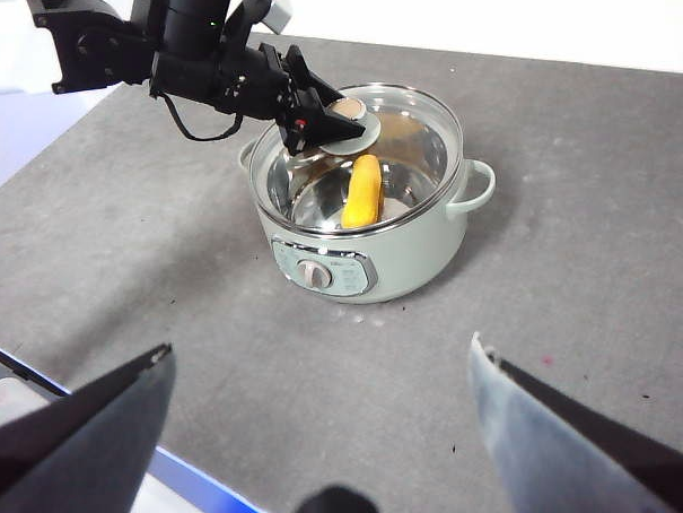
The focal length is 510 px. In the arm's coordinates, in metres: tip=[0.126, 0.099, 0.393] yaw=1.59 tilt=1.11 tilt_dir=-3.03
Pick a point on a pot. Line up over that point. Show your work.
Pot: at (366, 243)
Spot straight below the gripper: below the picture
Offset right in the picture ≈ -0.006 m
Offset up in the picture ≈ 0.273 m
Picture right, in the arm's axes = (cos(yaw), sin(yaw)) = (cos(1.59), sin(1.59)) = (-0.019, 1.000)
Picture up, in the arm's axes = (-sin(yaw), cos(yaw)) = (-1.000, -0.019)
Move = offset right × picture right + offset up × picture up = -0.006 × (-0.019, 1.000) + 0.273 × (-1.000, -0.019) = (-0.273, -0.011) m
Goal = tip + move = (0.126, 0.099) + (-0.273, -0.011) = (-0.147, 0.088) m
Distance to move = √((-0.273)² + (-0.011)²) = 0.273 m
Lined up before the move (within 0.02 m)? 0.273 ≥ 0.02, so no
